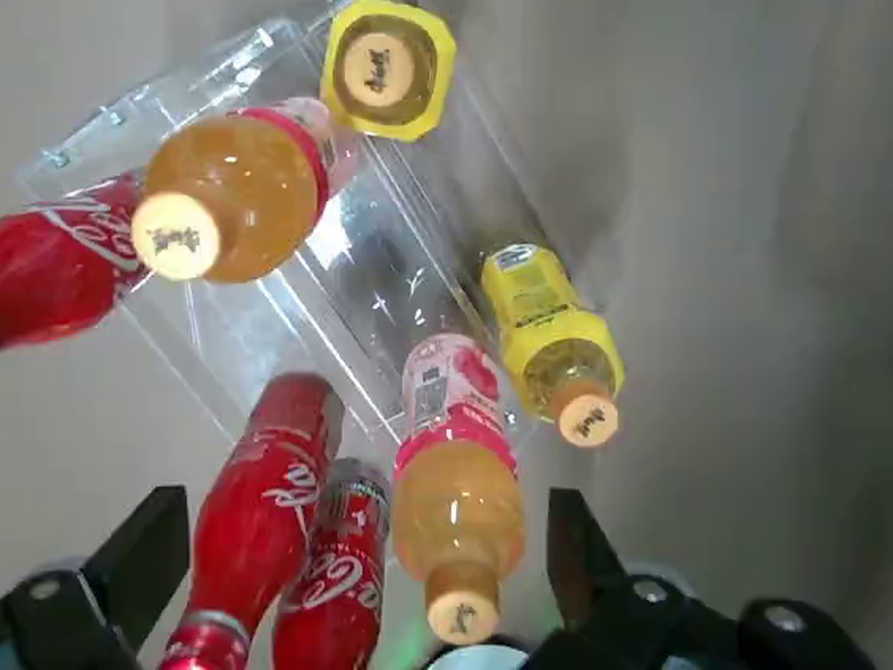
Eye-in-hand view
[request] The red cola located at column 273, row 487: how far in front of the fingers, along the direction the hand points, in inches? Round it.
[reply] 4
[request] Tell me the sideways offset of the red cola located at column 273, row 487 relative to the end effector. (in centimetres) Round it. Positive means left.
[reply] 5
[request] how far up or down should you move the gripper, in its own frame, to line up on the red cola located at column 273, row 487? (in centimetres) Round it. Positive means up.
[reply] -5
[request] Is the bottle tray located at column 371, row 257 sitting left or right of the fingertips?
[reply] left
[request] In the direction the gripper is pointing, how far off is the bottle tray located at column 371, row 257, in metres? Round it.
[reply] 0.35
